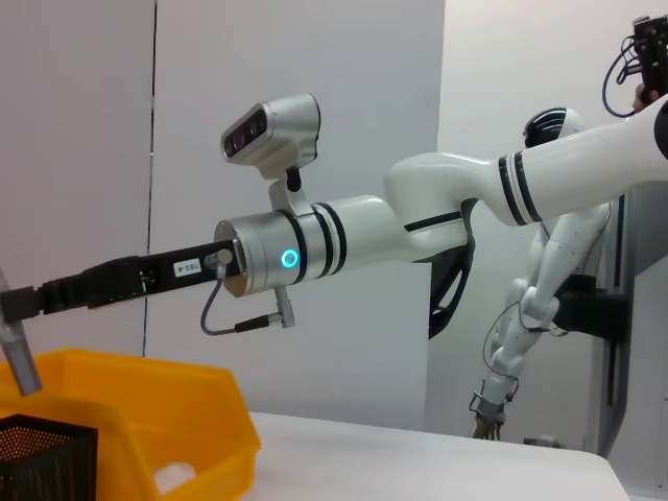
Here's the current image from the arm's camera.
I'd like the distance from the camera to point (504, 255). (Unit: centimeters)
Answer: 246.1 cm or so.
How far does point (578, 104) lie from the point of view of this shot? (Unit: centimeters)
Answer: Roughly 236.2 cm.
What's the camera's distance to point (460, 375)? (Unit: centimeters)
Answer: About 250.0 cm from the camera.
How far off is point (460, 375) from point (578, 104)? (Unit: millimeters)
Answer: About 1110 mm, straight-line.
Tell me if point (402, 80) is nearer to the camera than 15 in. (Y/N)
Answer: N
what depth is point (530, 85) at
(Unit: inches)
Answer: It's 93.6 in away.
